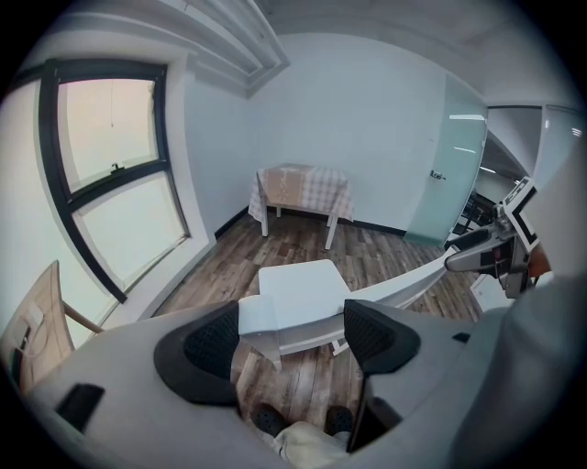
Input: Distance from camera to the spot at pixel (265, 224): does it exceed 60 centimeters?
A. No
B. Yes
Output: B
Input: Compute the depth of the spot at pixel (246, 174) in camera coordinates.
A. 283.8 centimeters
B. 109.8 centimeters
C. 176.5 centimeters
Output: C
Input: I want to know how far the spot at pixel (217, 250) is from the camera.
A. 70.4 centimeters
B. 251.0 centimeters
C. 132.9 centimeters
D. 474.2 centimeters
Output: C
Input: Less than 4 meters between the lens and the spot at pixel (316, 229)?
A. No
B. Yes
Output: B
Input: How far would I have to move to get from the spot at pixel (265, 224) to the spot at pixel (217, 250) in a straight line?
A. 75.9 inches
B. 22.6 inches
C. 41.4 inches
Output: B
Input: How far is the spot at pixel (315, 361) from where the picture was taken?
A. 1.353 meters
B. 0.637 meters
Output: B
